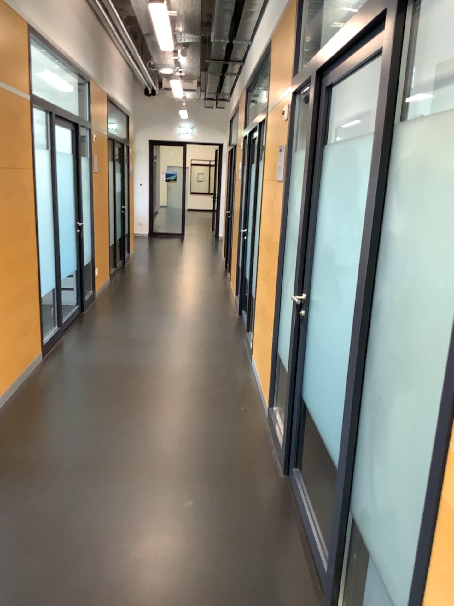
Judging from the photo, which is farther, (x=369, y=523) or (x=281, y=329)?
(x=281, y=329)

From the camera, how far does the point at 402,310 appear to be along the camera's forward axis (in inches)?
53.8

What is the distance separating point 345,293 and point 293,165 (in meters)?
0.91

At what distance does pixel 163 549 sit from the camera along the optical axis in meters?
2.15

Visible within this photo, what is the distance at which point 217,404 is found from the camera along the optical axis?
3559mm

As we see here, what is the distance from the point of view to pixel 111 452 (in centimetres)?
287

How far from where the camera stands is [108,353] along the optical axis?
4.47 m

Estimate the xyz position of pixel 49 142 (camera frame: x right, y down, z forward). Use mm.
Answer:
(-1531, -1338, 4352)

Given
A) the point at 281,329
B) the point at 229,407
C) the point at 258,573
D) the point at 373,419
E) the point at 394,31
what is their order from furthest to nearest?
the point at 229,407
the point at 281,329
the point at 258,573
the point at 373,419
the point at 394,31

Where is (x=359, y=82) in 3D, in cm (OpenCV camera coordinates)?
(87, -139, 328)

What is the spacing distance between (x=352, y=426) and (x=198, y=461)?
139cm

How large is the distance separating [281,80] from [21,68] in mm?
1753

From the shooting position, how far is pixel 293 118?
2.47 metres

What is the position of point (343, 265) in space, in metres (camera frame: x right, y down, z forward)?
(0.44, -0.12, 1.91)

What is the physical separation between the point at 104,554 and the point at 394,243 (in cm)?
172

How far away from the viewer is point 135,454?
286cm

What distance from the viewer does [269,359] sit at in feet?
12.0

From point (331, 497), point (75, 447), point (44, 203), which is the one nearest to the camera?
point (331, 497)

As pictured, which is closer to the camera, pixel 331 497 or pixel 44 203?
pixel 331 497

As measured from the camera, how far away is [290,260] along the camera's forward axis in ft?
8.48

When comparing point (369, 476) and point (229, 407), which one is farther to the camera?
point (229, 407)

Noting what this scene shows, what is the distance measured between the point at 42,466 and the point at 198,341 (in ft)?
7.88

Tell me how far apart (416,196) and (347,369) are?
63cm
